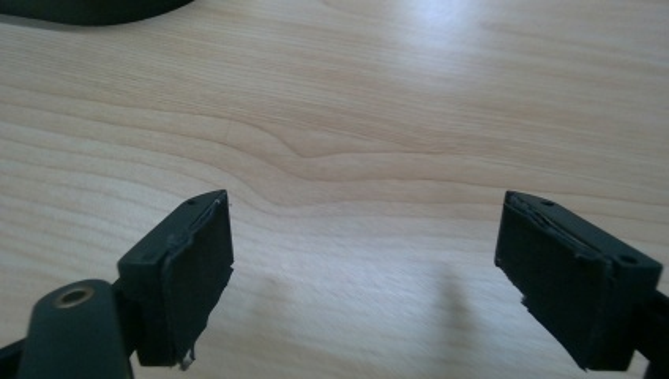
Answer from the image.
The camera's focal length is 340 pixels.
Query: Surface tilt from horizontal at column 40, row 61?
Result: around 0°
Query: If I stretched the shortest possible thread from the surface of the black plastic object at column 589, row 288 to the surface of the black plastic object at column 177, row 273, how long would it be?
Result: around 85 millimeters
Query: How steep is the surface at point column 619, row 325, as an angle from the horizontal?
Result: around 46°
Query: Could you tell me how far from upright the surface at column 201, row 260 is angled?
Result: around 4°
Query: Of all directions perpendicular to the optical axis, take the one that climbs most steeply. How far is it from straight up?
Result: around 61°
